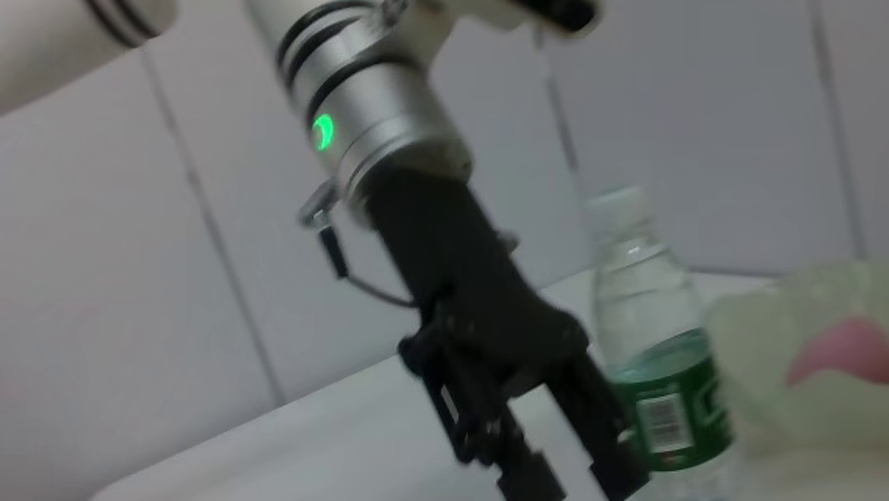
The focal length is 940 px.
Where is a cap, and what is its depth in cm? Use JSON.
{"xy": [618, 211], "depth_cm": 48.1}
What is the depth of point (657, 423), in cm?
49.7
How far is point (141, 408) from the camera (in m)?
0.941
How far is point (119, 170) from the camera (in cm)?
90.3
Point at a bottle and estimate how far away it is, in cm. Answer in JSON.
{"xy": [652, 341], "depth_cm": 48.9}
